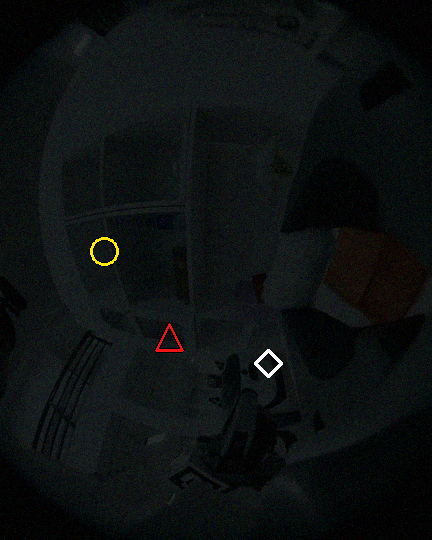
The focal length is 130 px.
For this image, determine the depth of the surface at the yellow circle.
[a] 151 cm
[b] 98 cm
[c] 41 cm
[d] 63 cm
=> [d] 63 cm
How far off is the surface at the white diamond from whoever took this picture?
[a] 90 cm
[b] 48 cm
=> [a] 90 cm
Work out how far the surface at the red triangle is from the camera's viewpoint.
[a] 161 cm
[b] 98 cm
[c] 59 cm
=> [c] 59 cm
